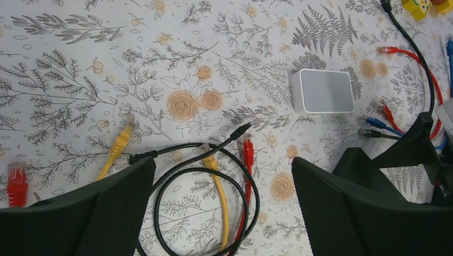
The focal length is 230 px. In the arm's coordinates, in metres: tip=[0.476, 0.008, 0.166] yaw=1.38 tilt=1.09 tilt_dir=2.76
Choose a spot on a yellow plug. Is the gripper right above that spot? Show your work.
Yellow plug: at (122, 141)
Going straight down, the gripper lands at: (186, 165)
Gap right in the image ≈ -0.072 m
Gap up in the image ≈ 0.026 m
Image right, in the arm's axes = (cos(yaw), sin(yaw)) = (cos(1.38), sin(1.38)) = (0.190, 0.982)
Image up, in the arm's axes = (-sin(yaw), cos(yaw)) = (-0.982, 0.190)
Move = gap right × image right + gap up × image up = -0.072 × (0.190, 0.982) + 0.026 × (-0.982, 0.190) = (-0.039, -0.066) m
New position = tip + move = (0.476, 0.008) + (-0.039, -0.066) = (0.437, -0.058) m
Distance to move = √((-0.039)² + (-0.066)²) = 0.077 m
Lined up (within 0.02 m)? 0.077 ≥ 0.02, so no
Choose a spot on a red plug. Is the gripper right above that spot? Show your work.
Red plug: at (17, 186)
Going straight down, the gripper lands at: (186, 165)
Gap right in the image ≈ -0.162 m
Gap up in the image ≈ -0.022 m
Image right, in the arm's axes = (cos(yaw), sin(yaw)) = (cos(1.38), sin(1.38)) = (0.190, 0.982)
Image up, in the arm's axes = (-sin(yaw), cos(yaw)) = (-0.982, 0.190)
Move = gap right × image right + gap up × image up = -0.162 × (0.190, 0.982) + (-0.022) × (-0.982, 0.190) = (-0.009, -0.163) m
New position = tip + move = (0.476, 0.008) + (-0.009, -0.163) = (0.467, -0.155) m
Distance to move = √((-0.009)² + (-0.163)²) = 0.163 m
Lined up (within 0.02 m)? 0.163 ≥ 0.02, so no
